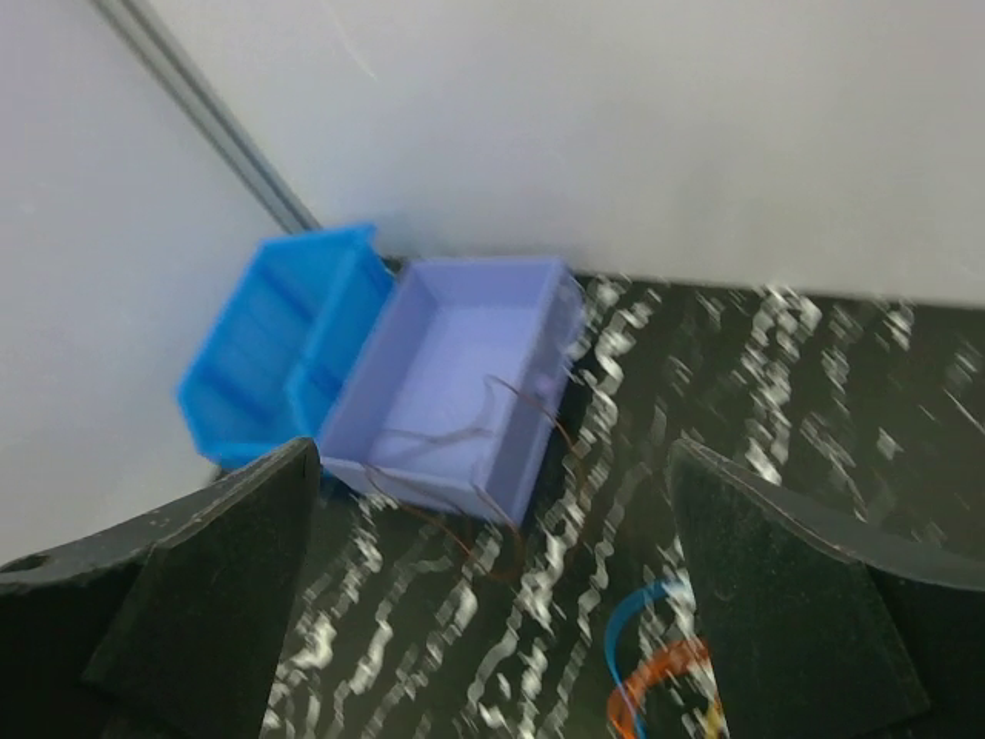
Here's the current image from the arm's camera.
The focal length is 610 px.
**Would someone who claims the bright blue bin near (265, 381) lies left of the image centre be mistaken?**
No.

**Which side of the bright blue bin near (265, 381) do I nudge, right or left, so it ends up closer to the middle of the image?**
Left.

